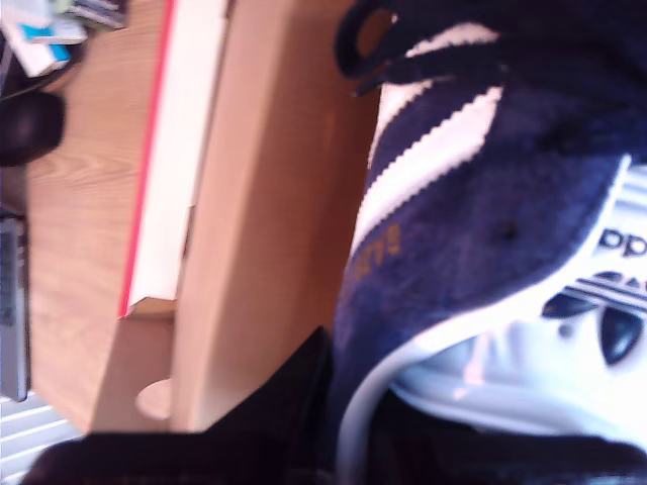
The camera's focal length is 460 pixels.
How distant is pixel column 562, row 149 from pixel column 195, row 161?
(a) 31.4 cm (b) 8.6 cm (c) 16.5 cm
a
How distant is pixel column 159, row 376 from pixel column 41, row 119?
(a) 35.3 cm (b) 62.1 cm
a
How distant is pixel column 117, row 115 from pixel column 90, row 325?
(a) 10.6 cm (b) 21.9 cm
b
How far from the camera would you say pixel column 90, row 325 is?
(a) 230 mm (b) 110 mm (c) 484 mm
c
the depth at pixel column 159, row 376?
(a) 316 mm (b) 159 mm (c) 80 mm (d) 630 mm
a
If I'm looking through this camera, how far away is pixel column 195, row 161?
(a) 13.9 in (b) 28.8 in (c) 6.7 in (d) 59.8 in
a
